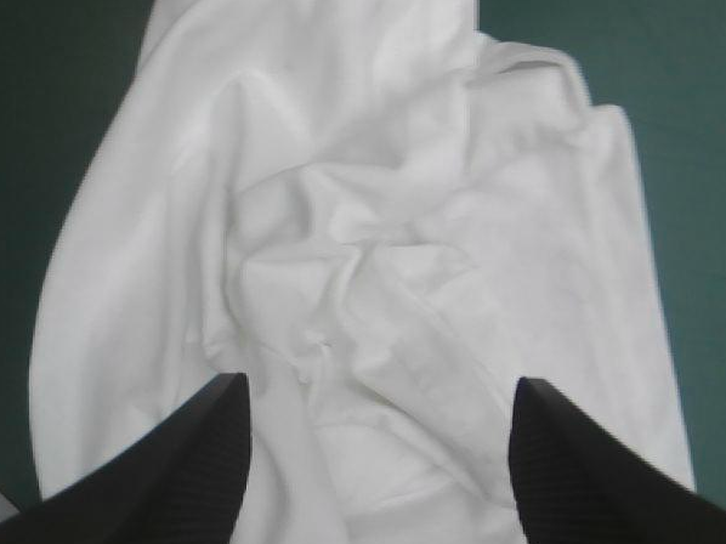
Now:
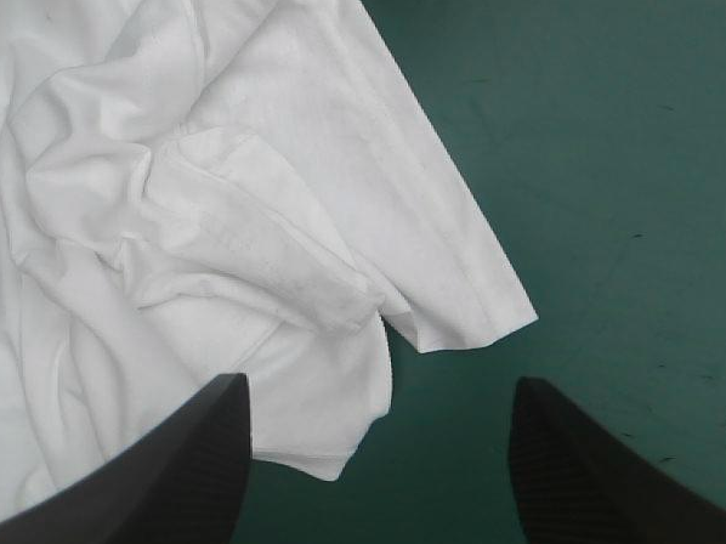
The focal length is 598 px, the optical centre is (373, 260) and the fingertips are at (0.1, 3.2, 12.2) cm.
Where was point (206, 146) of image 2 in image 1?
[419, 264]
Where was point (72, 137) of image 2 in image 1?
[308, 240]
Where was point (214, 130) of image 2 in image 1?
[429, 247]
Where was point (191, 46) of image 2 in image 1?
[452, 168]
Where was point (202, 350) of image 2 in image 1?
[355, 480]
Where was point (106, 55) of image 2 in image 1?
[341, 130]
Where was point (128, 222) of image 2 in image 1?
[323, 331]
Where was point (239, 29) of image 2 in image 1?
[501, 157]
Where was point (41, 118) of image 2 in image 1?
[275, 204]
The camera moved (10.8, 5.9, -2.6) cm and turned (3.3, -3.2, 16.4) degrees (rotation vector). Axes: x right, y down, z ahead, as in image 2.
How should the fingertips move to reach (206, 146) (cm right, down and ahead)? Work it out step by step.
Match in image 1: (419, 264)
Lens distortion: small
Without the rotation = (419, 264) rotated by (-3.3, 3.2, -16.4) degrees = (457, 280)
Disparity in x = 457 - 206 = 251 px
Pixels from centre = 457 - 373 = 84 px
Depth = (focal length · move right - pixels from centre · move ahead) / disparity = (598 · 10.8 - 84 · (-2.6)) / 251 = (6458.4 - (-218.4)) / 251 = 6676.8 / 251 = 26.6 cm
Right of the camera = (x - centre x) · depth / focal length = (206 - 373) · 26.6 / 598 = -7.4 cm
Down from the camera = (y - centre y) · depth / focal length = (146 - 260) · 26.6 / 598 = -5.1 cm
Offset = (right, down, depth) - fingertips = (-7.4, -5.1, 26.6) - (0.1, 3.2, 12.2) = (-7.5, -8.3, 14.4) cm
Is that point where the fingertips would close? no
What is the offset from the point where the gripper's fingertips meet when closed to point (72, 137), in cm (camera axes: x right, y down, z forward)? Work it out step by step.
Match in image 1: (308, 240)
Lens distortion: small
Without the rotation = (308, 240) rotated by (-3.3, 3.2, -16.4) degrees = (343, 288)
Disparity in x = 343 - 72 = 271 px
Pixels from centre = 343 - 373 = -30 px
Depth = (focal length · move right - pixels from centre · move ahead) / disparity = (598 · 10.8 - (-30) · (-2.6)) / 271 = (6458.4 - 78) / 271 = 6380.4 / 271 = 23.5 cm
Right of the camera = (x - centre x) · depth / focal length = (72 - 373) · 23.5 / 598 = -11.8 cm
Down from the camera = (y - centre y) · depth / focal length = (137 - 260) · 23.5 / 598 = -4.8 cm
Offset = (right, down, depth) - fingertips = (-11.8, -4.8, 23.5) - (0.1, 3.2, 12.2) = (-11.9, -8.0, 11.3) cm
Is that point where the fingertips would close? no
